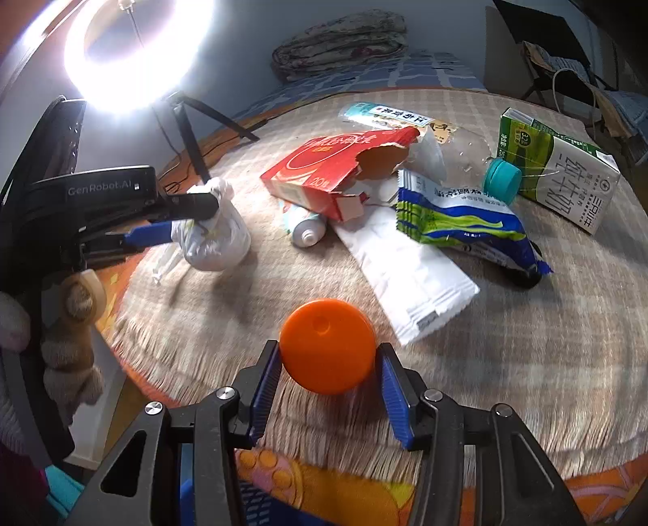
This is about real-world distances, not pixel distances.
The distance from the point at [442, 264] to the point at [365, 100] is 39 cm.
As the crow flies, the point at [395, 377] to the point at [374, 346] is 2 cm.
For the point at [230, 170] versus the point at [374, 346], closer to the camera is the point at [374, 346].
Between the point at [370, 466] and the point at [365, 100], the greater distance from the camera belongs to the point at [365, 100].
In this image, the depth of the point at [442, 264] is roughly 11 cm.
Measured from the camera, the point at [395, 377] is 9 cm away.
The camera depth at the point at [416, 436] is 6 cm.
